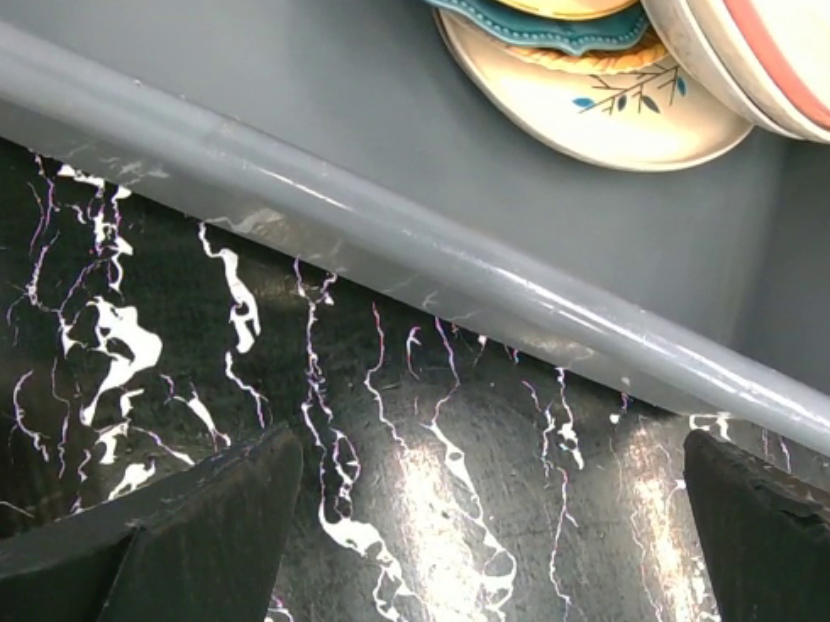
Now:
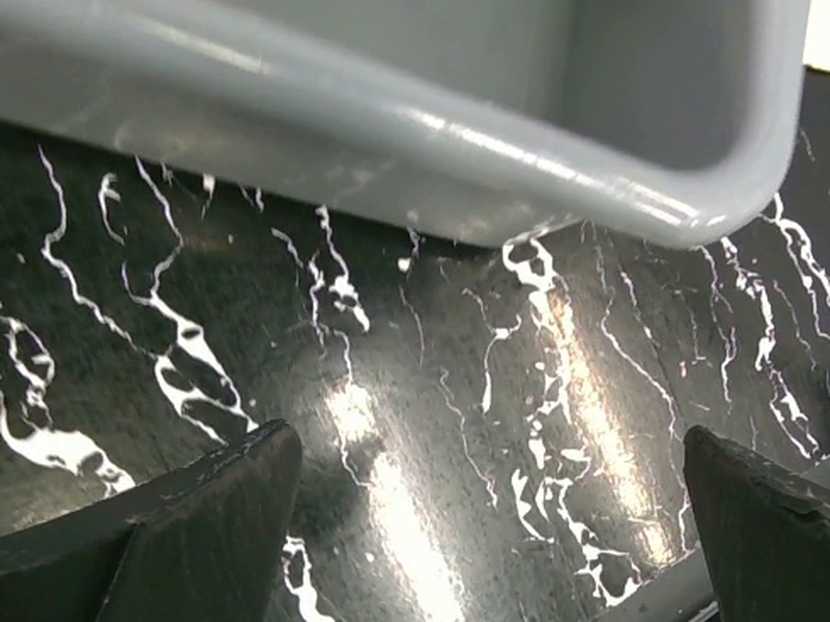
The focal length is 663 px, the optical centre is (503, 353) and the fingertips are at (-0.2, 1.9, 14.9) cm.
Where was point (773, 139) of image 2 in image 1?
out of view
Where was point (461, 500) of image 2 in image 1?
[635, 621]
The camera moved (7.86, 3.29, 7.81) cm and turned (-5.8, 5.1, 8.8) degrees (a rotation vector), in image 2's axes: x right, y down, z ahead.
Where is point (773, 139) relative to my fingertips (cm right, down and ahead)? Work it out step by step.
In image 1: out of view, so can't triangulate
Depth by eye: about 20.8 cm
Right of the camera = (x - centre x) * depth / focal length = (773 - 503) * 20.8 / 663 = 8.5 cm
Down from the camera = (y - centre y) * depth / focal length = (139 - 353) * 20.8 / 663 = -6.7 cm
From the fingertips = (right, down, depth) - fingertips = (8.5, -6.7, 20.8) - (-0.2, 1.9, 14.9) = (8.7, -8.6, 5.9) cm
If I closed now, would that point be between the fingertips? no
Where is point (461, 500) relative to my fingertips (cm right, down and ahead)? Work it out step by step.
In image 1: (635, 621)
Lens distortion: small
With the camera's turn undone = (635, 621) rotated by (5.8, -5.1, -8.8) degrees = (604, 525)
Shift in x = 604 - 461 = 143 px
Pixels from centre = 604 - 503 = 101 px
Depth = (focal length * move right - pixels from centre * move ahead) / shift = (663 * 7.86 - 101 * 7.81) / 143 = (5211.18 - 788.81) / 143 = 4422.37 / 143 = 30.9 cm
Right of the camera = (x - centre x) * depth / focal length = (461 - 503) * 30.9 / 663 = -2.0 cm
Down from the camera = (y - centre y) * depth / focal length = (500 - 353) * 30.9 / 663 = 6.9 cm
From the fingertips = (right, down, depth) - fingertips = (-2.0, 6.9, 30.9) - (-0.2, 1.9, 14.9) = (-1.8, 5.0, 16.0) cm
If I closed now, would that point be between the fingertips? no
